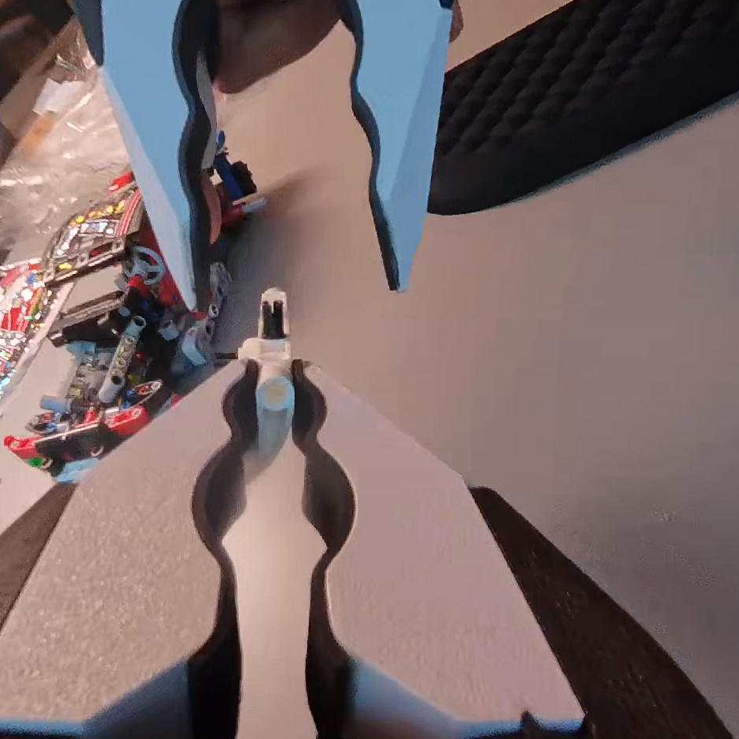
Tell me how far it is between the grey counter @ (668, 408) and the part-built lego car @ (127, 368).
0.228 metres
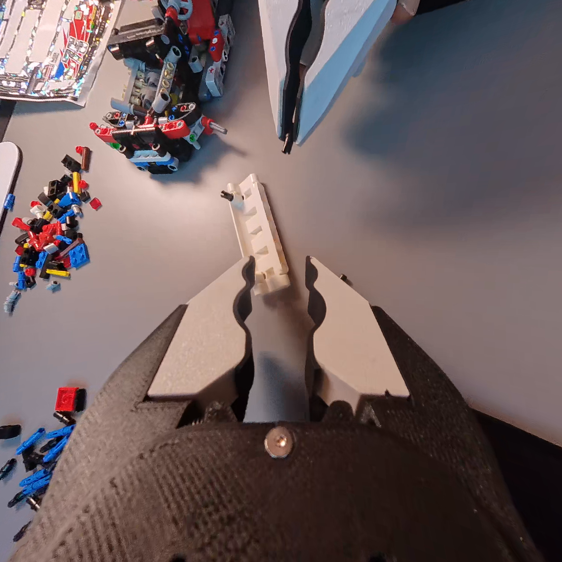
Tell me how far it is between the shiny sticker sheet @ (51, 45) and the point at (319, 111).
0.365 metres
